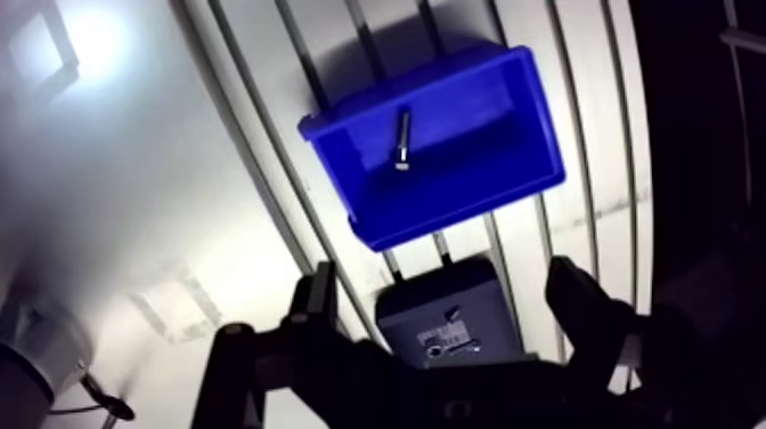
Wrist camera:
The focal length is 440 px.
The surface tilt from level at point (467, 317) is 1°.
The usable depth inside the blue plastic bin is 2.7 in.
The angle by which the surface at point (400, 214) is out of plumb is 10°.
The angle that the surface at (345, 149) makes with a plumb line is 25°.
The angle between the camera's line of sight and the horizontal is 62°.
